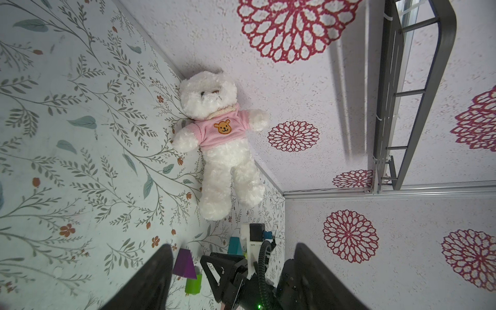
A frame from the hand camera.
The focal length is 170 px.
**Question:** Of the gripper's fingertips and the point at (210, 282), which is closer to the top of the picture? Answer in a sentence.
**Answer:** The gripper's fingertips are nearer the top of the picture than the point at (210, 282).

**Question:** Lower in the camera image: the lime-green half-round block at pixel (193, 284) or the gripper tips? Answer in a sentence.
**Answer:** In the camera image, the lime-green half-round block at pixel (193, 284) appears lower than the gripper tips.

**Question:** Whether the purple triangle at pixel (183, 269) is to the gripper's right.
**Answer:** No

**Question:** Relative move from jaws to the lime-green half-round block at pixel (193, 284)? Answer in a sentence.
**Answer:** For the jaws to reach the lime-green half-round block at pixel (193, 284), they need to travel 81mm left, 272mm down and 128mm forward.

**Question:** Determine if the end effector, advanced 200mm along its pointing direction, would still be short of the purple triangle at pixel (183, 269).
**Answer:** No

